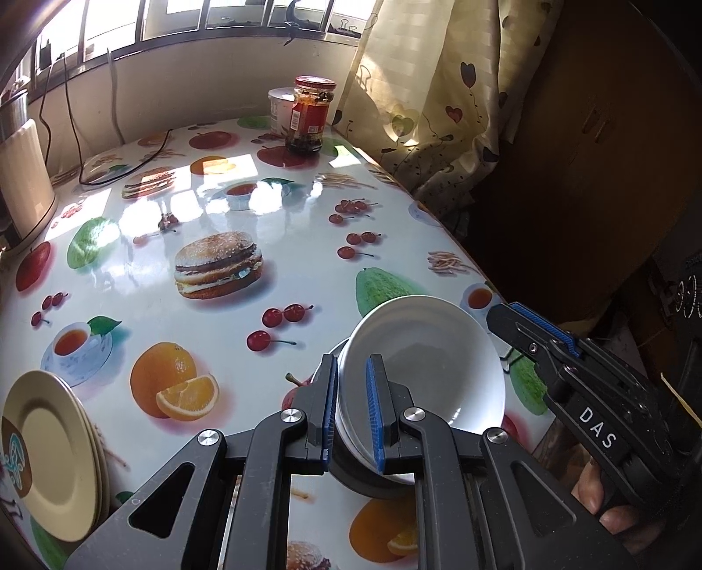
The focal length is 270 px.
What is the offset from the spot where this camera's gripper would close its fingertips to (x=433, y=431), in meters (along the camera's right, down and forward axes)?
(0.025, 0.005, -0.062)

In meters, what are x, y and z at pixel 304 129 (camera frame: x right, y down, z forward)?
(-0.072, -0.266, 0.371)

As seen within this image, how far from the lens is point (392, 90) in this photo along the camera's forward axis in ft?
1.482

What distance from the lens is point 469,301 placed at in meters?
0.307

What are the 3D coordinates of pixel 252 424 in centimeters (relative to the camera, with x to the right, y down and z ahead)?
(-7.3, 9.8, 17.8)

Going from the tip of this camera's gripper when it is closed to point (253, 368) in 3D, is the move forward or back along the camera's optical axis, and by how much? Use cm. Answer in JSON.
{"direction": "forward", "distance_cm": 7.2}

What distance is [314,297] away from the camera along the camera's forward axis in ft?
0.845

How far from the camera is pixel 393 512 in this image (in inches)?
6.27

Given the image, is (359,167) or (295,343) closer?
(295,343)

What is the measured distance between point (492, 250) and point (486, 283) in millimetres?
687

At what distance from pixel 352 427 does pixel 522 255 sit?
3.164 feet

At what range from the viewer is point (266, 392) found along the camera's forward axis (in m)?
0.196

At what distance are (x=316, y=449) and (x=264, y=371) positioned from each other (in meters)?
0.148

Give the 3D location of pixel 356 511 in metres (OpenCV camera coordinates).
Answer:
(0.006, 0.164, 0.156)

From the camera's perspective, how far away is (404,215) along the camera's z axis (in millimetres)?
369

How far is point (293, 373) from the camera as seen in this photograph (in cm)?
21.0

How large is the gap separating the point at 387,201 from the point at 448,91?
1.419 ft

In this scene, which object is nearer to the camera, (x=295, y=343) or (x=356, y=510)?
(x=356, y=510)

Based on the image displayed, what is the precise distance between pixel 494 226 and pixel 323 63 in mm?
789

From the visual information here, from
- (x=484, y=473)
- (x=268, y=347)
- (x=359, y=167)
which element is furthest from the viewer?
(x=359, y=167)

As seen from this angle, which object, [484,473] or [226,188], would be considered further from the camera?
[226,188]

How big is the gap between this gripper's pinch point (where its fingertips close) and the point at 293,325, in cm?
11.6

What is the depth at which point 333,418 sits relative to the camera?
0.084 metres

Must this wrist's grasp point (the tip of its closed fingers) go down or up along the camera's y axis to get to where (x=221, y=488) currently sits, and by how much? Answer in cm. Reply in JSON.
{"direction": "down", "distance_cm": 1.9}

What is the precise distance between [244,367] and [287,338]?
0.149 ft

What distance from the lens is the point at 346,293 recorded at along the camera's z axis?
26.9cm

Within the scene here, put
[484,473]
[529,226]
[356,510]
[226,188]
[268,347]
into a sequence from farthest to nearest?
[529,226], [226,188], [268,347], [356,510], [484,473]
